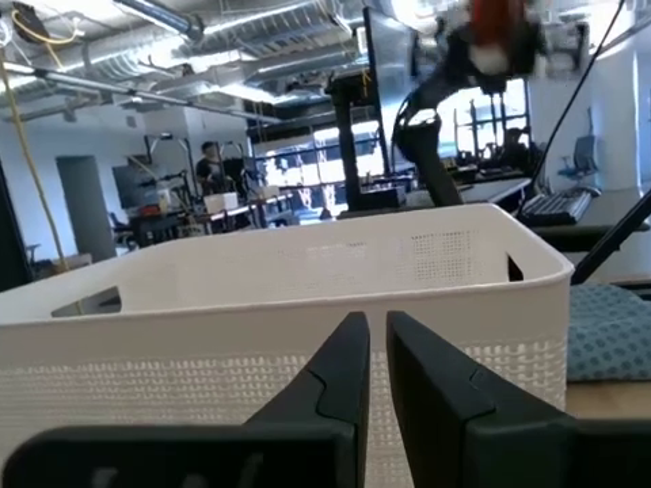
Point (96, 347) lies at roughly 21cm from the camera.
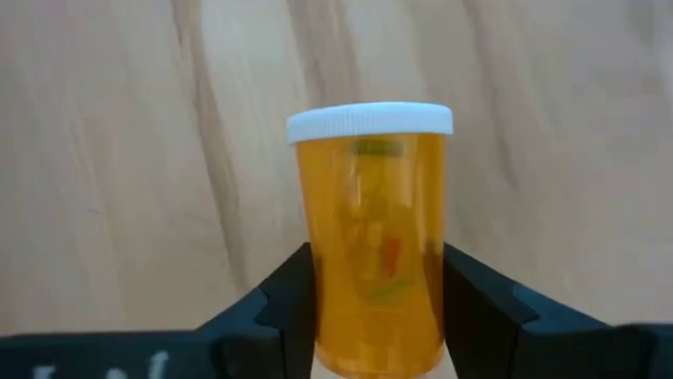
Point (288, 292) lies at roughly 7cm from the camera.
